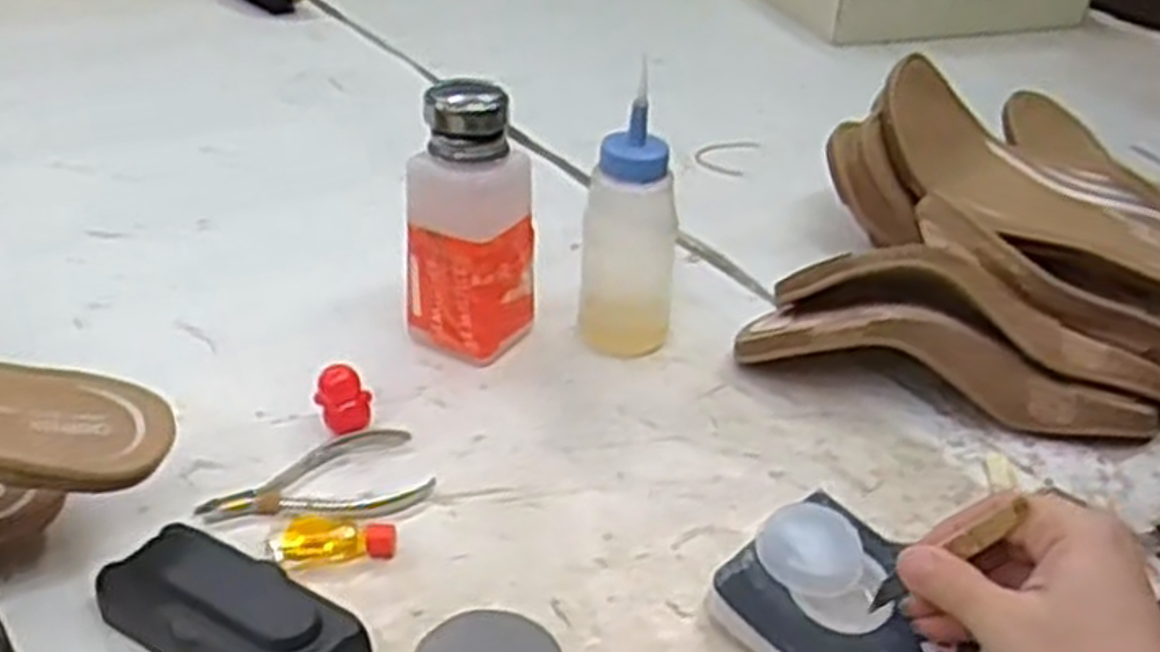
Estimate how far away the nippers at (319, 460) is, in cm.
51.3
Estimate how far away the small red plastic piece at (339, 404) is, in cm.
53.8
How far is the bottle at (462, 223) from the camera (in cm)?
57.5
